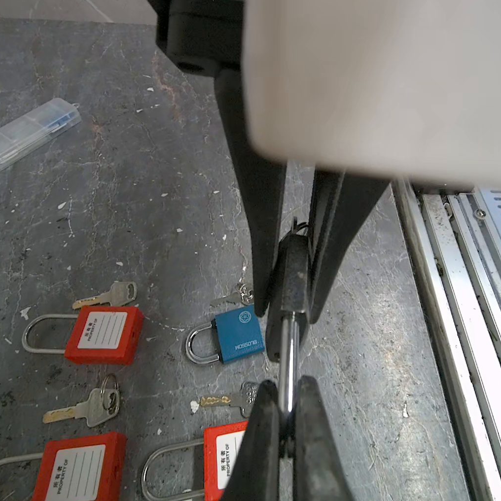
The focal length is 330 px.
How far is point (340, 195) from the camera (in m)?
0.10
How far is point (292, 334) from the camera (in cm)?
8.9
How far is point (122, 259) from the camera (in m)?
0.32
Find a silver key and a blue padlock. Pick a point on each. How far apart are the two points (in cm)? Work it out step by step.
Silver key: at (123, 293), depth ≈ 29.8 cm
Blue padlock: at (237, 324), depth ≈ 27.5 cm
Gap across the image ≈ 10.8 cm
Depth gap = 29.8 − 27.5 = 2.3 cm
Distance = √(gap across the image² + depth gap²) = √(10.8² + 2.3²) = 11.0 cm
